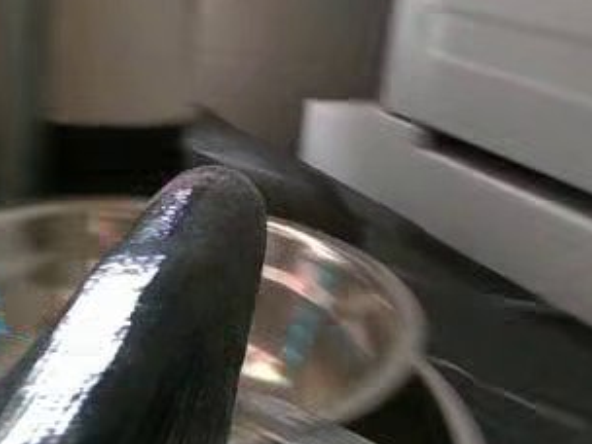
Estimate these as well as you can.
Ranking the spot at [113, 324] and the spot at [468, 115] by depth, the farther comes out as the spot at [468, 115].
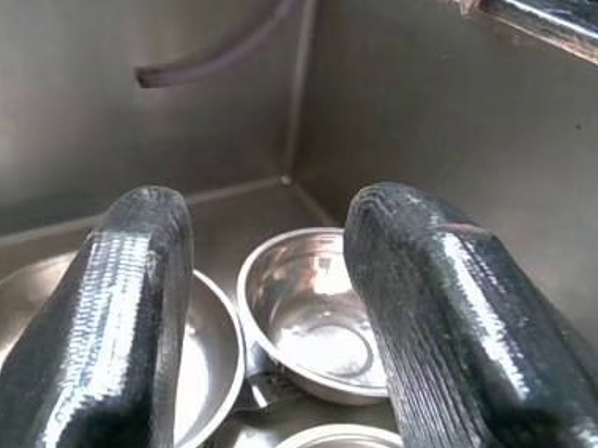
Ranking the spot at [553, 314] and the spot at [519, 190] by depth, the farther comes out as the spot at [519, 190].
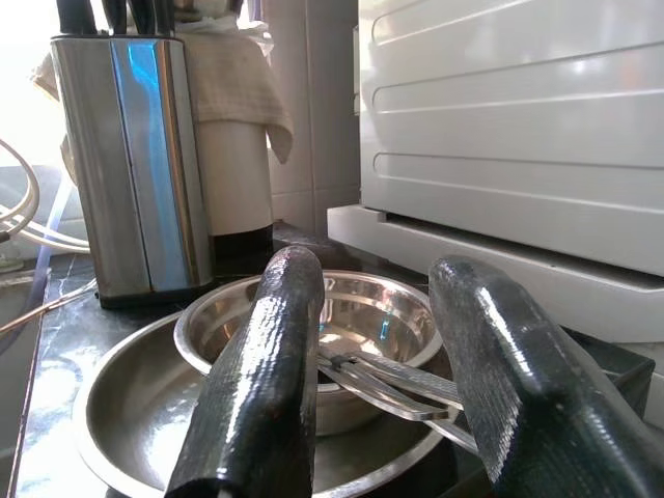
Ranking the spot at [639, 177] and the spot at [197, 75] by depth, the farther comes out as the spot at [197, 75].
